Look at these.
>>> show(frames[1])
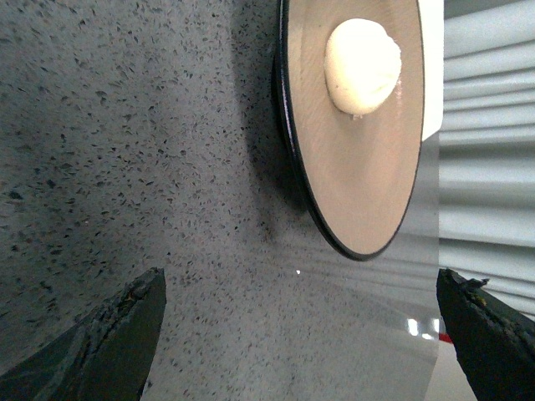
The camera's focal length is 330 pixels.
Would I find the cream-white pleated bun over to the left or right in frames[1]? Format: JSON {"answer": "right"}
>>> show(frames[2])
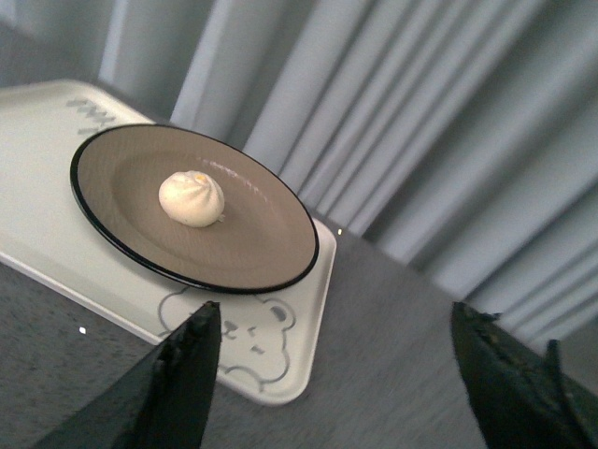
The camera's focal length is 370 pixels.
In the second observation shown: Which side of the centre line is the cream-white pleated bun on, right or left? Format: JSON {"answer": "left"}
